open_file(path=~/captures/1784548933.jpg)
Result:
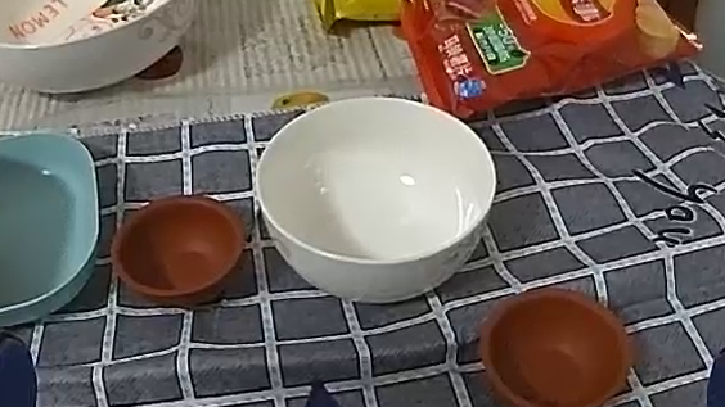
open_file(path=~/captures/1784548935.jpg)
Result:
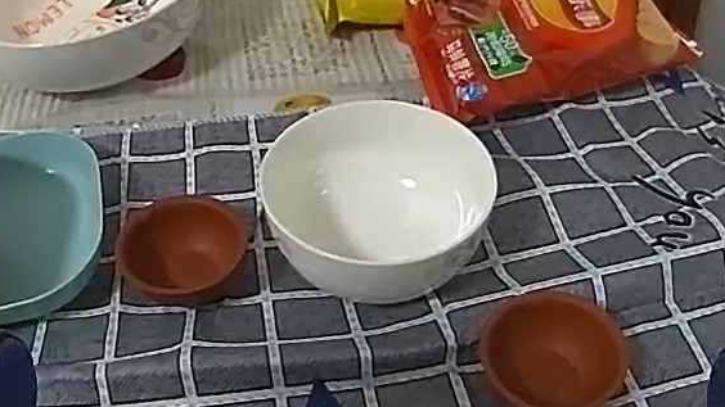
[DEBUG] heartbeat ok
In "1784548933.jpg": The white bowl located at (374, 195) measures 4.7 inches across.
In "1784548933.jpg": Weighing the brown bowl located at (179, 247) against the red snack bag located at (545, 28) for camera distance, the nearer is the brown bowl.
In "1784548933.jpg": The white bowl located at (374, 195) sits 17.3 inches from the camera.
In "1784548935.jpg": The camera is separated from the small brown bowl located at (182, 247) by 16.8 inches.
